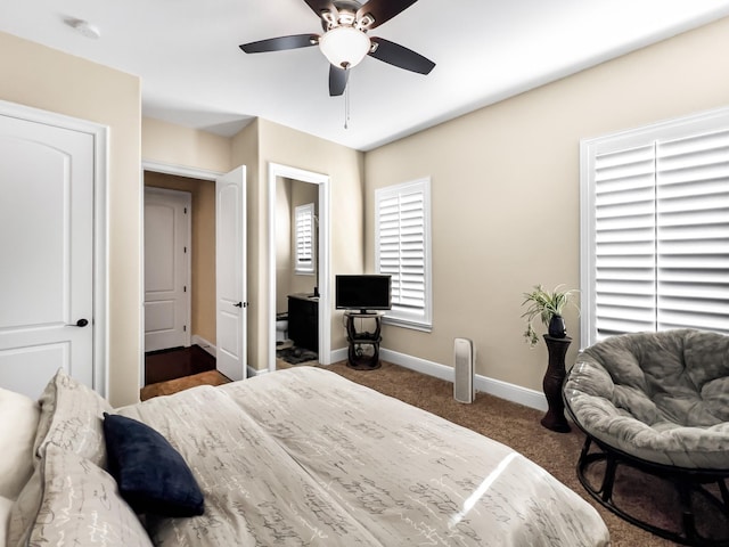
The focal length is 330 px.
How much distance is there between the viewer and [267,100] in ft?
10.4

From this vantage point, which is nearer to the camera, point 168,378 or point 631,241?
point 631,241

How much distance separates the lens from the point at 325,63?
2.58 metres

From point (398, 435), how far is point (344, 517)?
19.4 inches

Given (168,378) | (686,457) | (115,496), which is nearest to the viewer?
(115,496)

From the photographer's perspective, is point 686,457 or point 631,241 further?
point 631,241

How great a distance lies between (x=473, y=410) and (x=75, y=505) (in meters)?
2.87

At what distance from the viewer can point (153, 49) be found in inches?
94.0

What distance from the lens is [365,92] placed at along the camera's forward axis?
301 centimetres

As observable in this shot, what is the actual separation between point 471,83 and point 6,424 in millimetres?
3439

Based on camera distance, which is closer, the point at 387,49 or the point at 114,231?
the point at 387,49

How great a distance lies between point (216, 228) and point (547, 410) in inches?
155

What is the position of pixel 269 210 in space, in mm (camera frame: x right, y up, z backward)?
(-1052, 699, -3668)

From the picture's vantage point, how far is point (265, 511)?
0.99 metres

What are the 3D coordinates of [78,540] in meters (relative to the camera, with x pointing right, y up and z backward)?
(-0.54, -0.51, -0.63)

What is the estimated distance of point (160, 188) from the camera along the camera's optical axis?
487cm

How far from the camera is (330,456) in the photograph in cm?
127

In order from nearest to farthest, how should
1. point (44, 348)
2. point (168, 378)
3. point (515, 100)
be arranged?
point (44, 348) → point (515, 100) → point (168, 378)

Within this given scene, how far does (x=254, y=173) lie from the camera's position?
363 cm

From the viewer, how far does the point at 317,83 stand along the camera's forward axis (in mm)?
2863

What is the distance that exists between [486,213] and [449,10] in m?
1.79

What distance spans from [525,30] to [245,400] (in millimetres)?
2859

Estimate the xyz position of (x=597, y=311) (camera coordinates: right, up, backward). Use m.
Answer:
(1.84, -0.30, -2.62)
